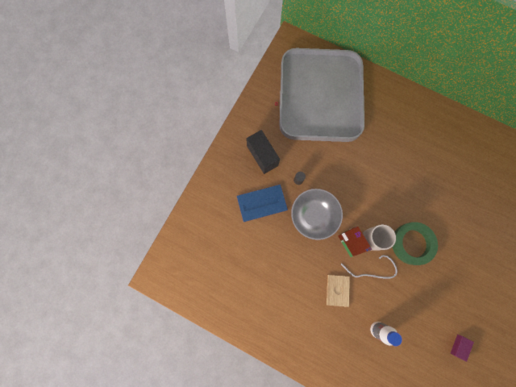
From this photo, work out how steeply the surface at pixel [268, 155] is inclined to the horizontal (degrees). Roughly 0 degrees
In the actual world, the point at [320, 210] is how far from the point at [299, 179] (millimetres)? Roughly 109 millimeters
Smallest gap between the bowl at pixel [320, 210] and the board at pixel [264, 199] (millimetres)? Roughly 22 millimeters
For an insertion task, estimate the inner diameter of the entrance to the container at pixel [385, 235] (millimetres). Roughly 57 millimeters
